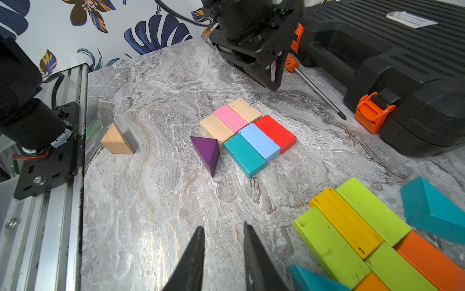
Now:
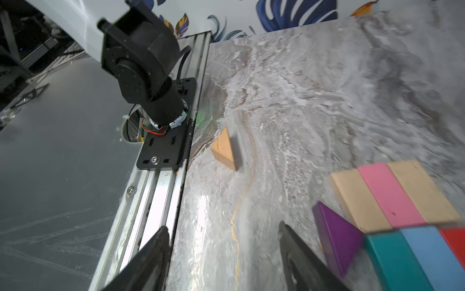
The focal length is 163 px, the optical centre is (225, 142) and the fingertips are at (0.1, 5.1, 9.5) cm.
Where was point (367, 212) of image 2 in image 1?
[221, 131]
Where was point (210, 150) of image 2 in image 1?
[105, 150]
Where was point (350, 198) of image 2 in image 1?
[212, 129]
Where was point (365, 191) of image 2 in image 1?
[218, 122]
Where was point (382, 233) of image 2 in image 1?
[230, 137]
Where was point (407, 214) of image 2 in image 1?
[239, 123]
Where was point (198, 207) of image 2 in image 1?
[102, 195]
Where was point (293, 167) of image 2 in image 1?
[178, 131]
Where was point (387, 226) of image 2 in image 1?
[232, 133]
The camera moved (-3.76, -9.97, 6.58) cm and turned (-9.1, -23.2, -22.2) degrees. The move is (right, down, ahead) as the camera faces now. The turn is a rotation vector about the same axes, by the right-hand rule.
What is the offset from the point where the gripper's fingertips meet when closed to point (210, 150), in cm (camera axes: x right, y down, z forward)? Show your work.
Same point in image 1: (105, 150)
Lens distortion: small
With the camera's turn undone = (105, 150) rotated by (9.1, 23.2, 22.2) degrees = (193, 98)
Disparity in y = 98 - 150 = -52 px
Pixels from centre = 98 - 142 = -44 px
Depth = (focal length · move down - pixels from centre · move ahead) / disparity = (163 · (-9.97) - (-44) · 6.58) / (-52) = (-1625.11 - (-289.52)) / (-52) = -1335.59 / (-52) = 25.7 cm
Right of the camera = (x - centre x) · depth / focal length = (210 - 225) · 25.7 / 163 = -2.4 cm
Down from the camera = (y - centre y) · depth / focal length = (150 - 142) · 25.7 / 163 = 1.3 cm
From the fingertips = (right, down, depth) - fingertips = (-2.4, 1.3, 25.7) - (0.1, 5.1, 9.5) = (-2.5, -3.8, 16.2) cm
Between the fingers? no
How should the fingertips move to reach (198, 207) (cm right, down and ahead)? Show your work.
Same point in image 1: (102, 195)
Lens distortion: small
With the camera's turn undone = (102, 195) rotated by (9.1, 23.2, 22.2) degrees = (181, 132)
Disparity in y = 132 - 207 = -75 px
Pixels from centre = 132 - 142 = -10 px
Depth = (focal length · move down - pixels from centre · move ahead) / disparity = (163 · (-9.97) - (-10) · 6.58) / (-75) = (-1625.11 - (-65.8)) / (-75) = -1559.31 / (-75) = 20.8 cm
Right of the camera ≈ -3.5 cm
Down from the camera ≈ 7.7 cm
From the fingertips = (right, down, depth) - fingertips = (-3.5, 7.7, 20.8) - (0.1, 5.1, 9.5) = (-3.6, 2.6, 11.3) cm
Between the fingers? no
